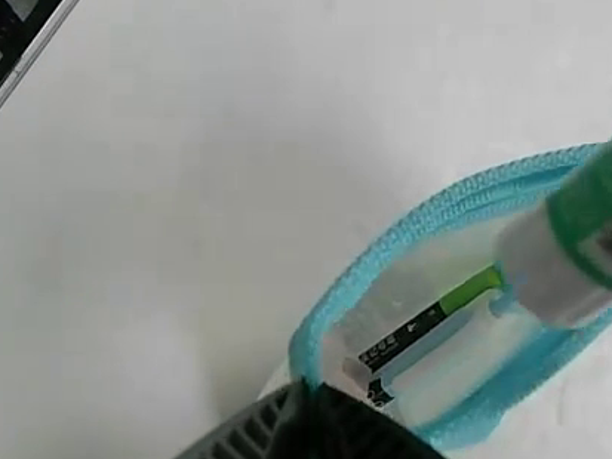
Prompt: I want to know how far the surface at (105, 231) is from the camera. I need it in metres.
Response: 0.333 metres

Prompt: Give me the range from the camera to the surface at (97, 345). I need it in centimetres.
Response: 32.1 centimetres

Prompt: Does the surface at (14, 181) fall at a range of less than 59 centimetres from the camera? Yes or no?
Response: yes

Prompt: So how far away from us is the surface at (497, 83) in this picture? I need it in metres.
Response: 0.316 metres

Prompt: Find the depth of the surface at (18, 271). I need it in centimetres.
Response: 33.6 centimetres

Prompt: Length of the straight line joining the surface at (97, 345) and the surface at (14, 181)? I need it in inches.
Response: 3.8 inches

